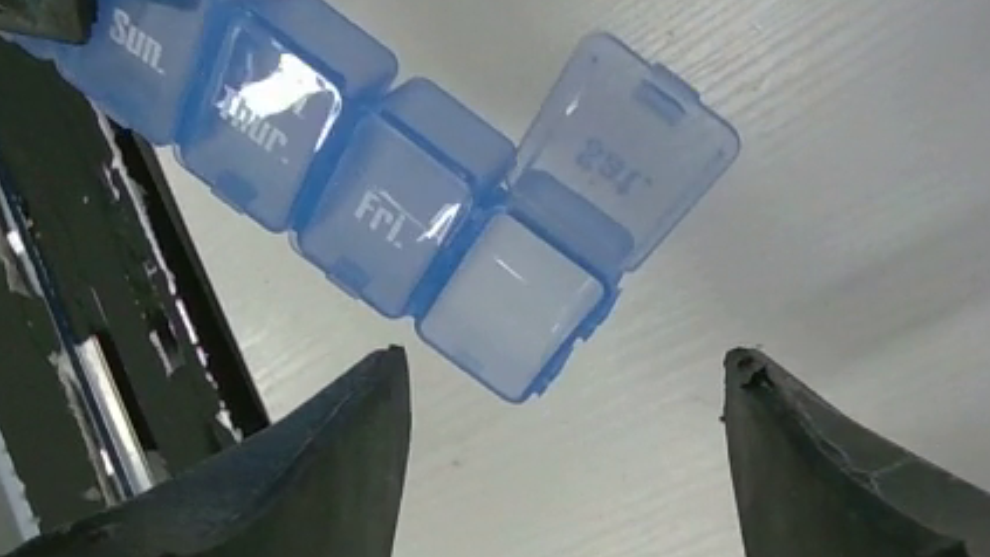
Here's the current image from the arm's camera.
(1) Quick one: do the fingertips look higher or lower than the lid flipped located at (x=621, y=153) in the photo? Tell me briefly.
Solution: The fingertips are lower in the photo.
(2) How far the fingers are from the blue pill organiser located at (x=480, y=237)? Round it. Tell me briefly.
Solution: The blue pill organiser located at (x=480, y=237) is located 1 inch from the end effector's fingertips.
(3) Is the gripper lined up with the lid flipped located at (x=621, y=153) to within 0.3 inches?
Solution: No.
